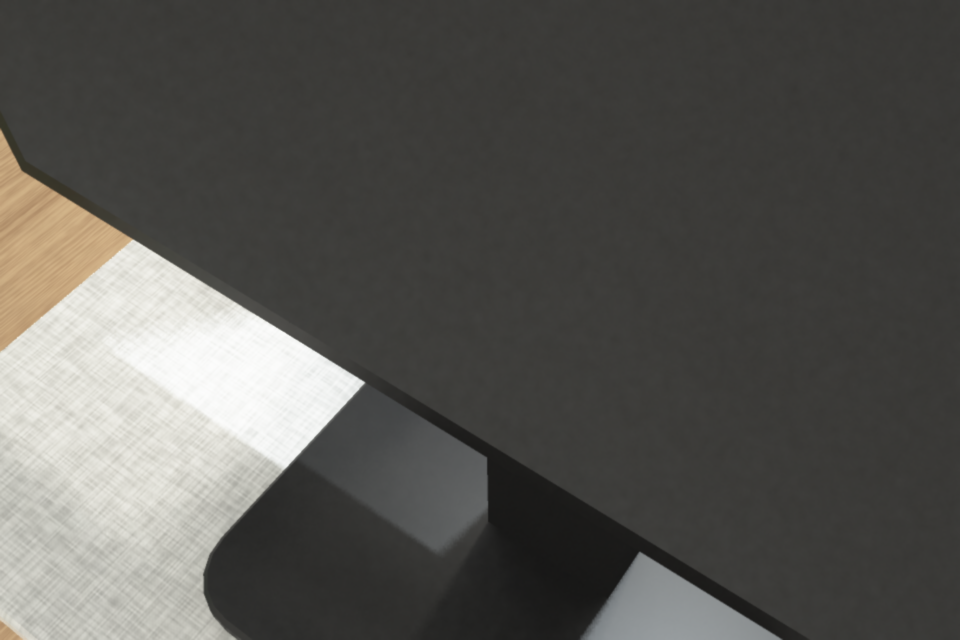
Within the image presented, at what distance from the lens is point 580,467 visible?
1.024 ft

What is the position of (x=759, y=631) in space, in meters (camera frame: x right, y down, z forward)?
(0.102, 0.114, 0.385)

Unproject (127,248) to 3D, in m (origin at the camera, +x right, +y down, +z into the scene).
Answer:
(-0.173, -0.035, 0.515)

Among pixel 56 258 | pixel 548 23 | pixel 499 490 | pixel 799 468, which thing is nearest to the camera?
pixel 548 23

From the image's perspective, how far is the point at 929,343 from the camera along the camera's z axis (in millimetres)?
195

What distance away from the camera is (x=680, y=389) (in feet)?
0.83

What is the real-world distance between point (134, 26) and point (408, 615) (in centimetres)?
22.6

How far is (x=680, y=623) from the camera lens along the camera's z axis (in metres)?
0.39

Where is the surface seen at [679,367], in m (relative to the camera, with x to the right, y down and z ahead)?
(0.047, 0.011, 0.248)

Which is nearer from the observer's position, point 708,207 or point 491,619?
point 708,207

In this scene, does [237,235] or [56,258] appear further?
[56,258]

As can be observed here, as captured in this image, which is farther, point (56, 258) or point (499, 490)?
point (56, 258)

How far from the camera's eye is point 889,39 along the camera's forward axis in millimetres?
158

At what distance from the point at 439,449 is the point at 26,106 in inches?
8.04

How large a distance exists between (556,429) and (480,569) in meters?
0.12

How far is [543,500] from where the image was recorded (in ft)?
1.21

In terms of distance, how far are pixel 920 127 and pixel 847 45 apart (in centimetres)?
1.7

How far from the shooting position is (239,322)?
19.16 inches

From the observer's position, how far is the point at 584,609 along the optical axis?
391mm

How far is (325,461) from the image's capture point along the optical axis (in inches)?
16.93

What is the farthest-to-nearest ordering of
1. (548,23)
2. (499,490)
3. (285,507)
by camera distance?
(285,507), (499,490), (548,23)

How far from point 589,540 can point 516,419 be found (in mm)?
75

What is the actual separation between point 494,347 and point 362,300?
0.171 feet
